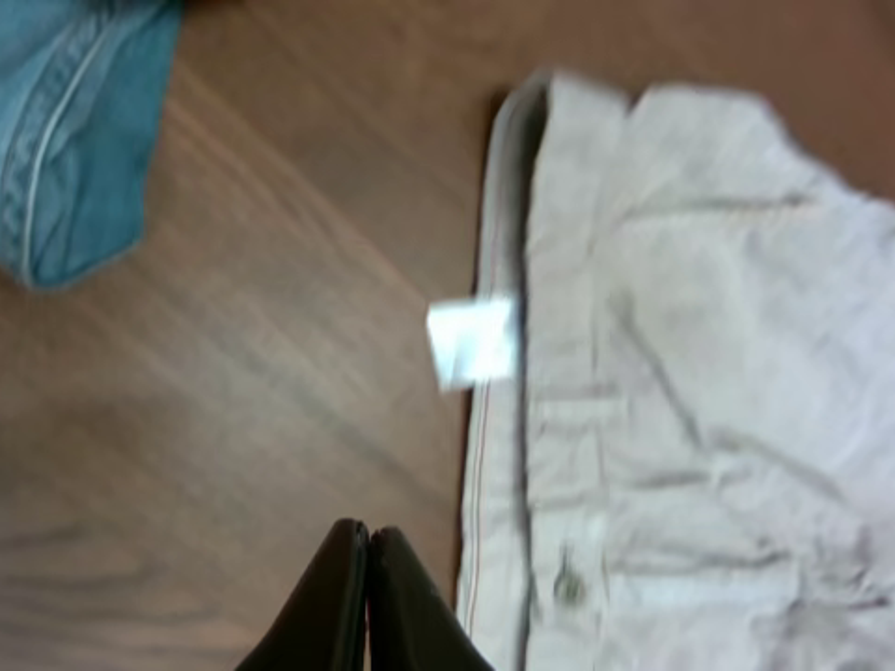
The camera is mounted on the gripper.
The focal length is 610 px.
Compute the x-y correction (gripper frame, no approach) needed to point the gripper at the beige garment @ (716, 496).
19.4 cm to the right, 15.8 cm down

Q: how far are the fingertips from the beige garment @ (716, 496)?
31.7 cm

